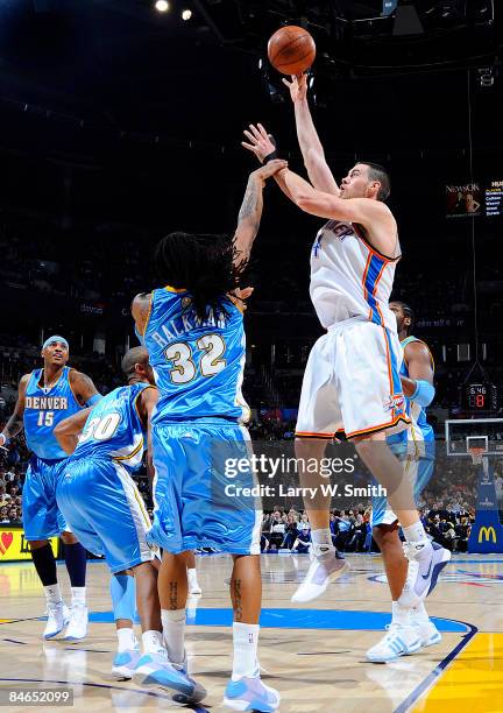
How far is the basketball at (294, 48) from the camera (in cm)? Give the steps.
Edge pixels: (291, 25), (291, 77)
Physical size ≈ 30.6 cm
Apparent size = 77 − 25 = 52 px
Focal length ≈ 820 px
Depth = focal length × physical size ÷ apparent size = 820 × 30.6 ÷ 52 = 482.5 cm
